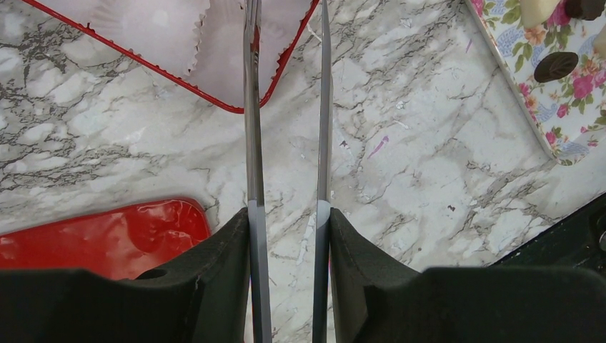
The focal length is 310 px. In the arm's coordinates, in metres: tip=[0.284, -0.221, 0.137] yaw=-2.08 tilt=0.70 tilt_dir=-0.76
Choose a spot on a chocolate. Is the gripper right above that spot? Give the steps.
Chocolate: at (556, 66)
Spot straight below the gripper: (265, 170)
Gap right in the image ≈ 0.265 m
Gap up in the image ≈ 0.093 m
Image right, in the arm's axes = (cos(yaw), sin(yaw)) = (cos(-2.08), sin(-2.08)) = (-0.487, -0.873)
Image up, in the arm's axes = (-sin(yaw), cos(yaw)) = (0.873, -0.487)
Move = gap right × image right + gap up × image up = 0.265 × (-0.487, -0.873) + 0.093 × (0.873, -0.487) = (-0.048, -0.277) m
New position = tip + move = (0.284, -0.221) + (-0.048, -0.277) = (0.236, -0.498) m
Distance to move = √((-0.048)² + (-0.277)²) = 0.281 m
Lined up (within 0.02 m)? 0.281 ≥ 0.02, so no
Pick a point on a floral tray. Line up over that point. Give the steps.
Floral tray: at (562, 103)
Spot straight below the gripper: (265, 170)
Gap right in the image ≈ 0.300 m
Gap up in the image ≈ 0.060 m
Image right, in the arm's axes = (cos(yaw), sin(yaw)) = (cos(-2.08), sin(-2.08)) = (-0.487, -0.873)
Image up, in the arm's axes = (-sin(yaw), cos(yaw)) = (0.873, -0.487)
Move = gap right × image right + gap up × image up = 0.300 × (-0.487, -0.873) + 0.060 × (0.873, -0.487) = (-0.094, -0.291) m
New position = tip + move = (0.284, -0.221) + (-0.094, -0.291) = (0.190, -0.512) m
Distance to move = √((-0.094)² + (-0.291)²) = 0.306 m
Already lined up (within 0.02 m)? 0.306 ≥ 0.02, so no
